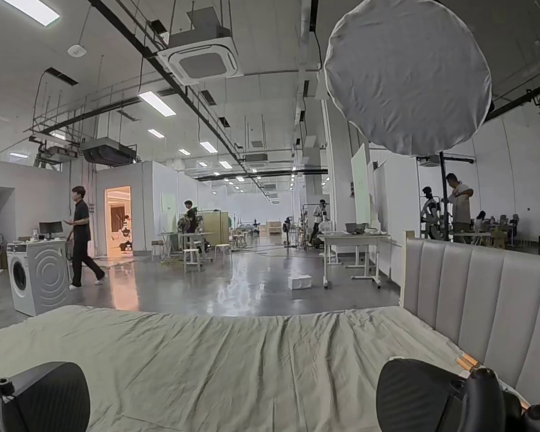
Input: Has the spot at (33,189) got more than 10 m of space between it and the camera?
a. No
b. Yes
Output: a
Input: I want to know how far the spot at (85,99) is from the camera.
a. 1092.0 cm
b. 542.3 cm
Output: b
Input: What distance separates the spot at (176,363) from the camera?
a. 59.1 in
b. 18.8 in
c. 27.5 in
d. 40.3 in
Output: c
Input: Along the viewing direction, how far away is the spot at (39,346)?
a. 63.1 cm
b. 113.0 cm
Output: a
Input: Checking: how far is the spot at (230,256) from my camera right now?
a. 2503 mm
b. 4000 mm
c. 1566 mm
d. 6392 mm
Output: d
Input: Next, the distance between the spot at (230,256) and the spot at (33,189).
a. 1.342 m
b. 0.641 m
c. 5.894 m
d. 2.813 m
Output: c
